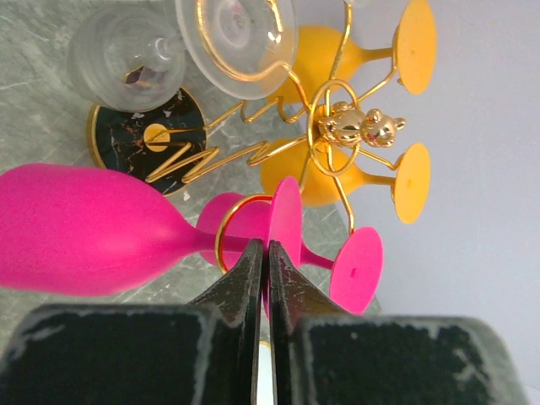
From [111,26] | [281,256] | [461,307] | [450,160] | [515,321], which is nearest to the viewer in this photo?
[281,256]

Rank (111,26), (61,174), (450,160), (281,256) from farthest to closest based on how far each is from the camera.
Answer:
(450,160) → (111,26) → (61,174) → (281,256)

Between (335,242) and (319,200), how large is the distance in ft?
1.49

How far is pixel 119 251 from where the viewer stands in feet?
0.55

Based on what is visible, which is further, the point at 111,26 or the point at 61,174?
the point at 111,26

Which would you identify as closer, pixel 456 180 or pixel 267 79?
pixel 267 79

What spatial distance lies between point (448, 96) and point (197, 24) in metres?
0.41

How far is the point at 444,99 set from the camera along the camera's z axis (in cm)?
43.9

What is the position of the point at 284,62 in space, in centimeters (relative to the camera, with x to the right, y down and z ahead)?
(0.8, -7.1, 16.6)

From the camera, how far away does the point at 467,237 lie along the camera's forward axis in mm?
590

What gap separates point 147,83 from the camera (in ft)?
0.71

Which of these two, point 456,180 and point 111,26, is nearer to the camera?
point 111,26

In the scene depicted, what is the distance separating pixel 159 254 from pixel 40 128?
27.4 centimetres

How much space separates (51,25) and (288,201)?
344mm

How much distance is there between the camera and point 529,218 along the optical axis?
0.48 meters

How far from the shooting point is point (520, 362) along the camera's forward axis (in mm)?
765

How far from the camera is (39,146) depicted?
350 millimetres

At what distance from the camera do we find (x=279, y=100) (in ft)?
1.11

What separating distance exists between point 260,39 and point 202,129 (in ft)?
1.07

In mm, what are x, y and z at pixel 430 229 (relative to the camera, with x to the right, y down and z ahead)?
(313, 47, 636)

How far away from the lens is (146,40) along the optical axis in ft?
0.65

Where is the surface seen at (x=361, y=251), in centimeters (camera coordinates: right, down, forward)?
(7.0, 3.5, 25.1)

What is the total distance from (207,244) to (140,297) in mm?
321
